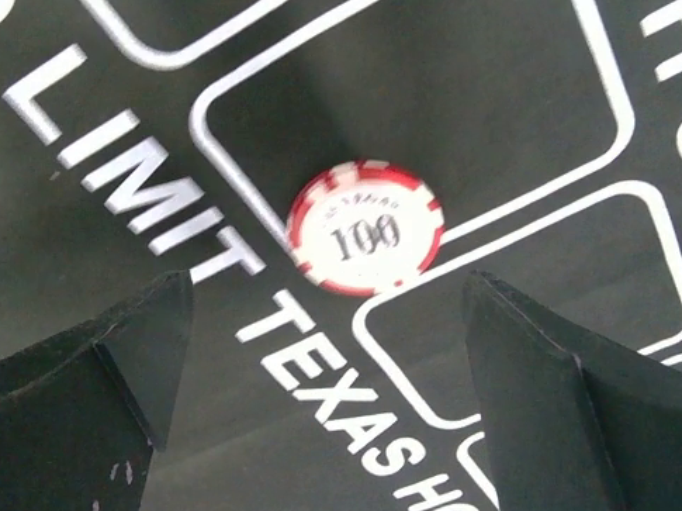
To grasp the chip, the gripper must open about 4.0 centimeters.
